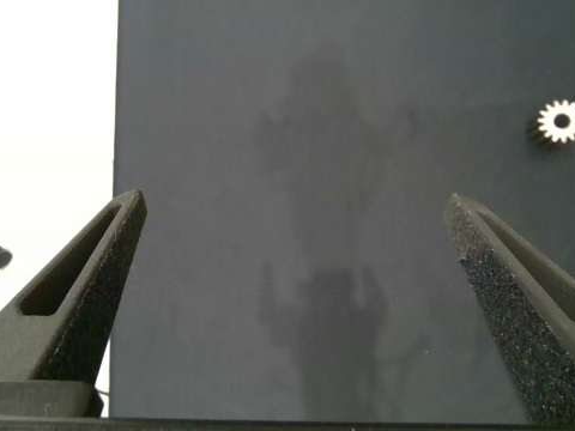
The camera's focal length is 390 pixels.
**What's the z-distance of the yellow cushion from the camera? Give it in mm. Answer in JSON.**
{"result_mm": null}

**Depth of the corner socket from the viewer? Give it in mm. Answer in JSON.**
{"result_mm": null}

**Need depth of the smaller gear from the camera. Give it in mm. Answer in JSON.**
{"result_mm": 398}

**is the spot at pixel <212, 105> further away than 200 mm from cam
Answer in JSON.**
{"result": true}

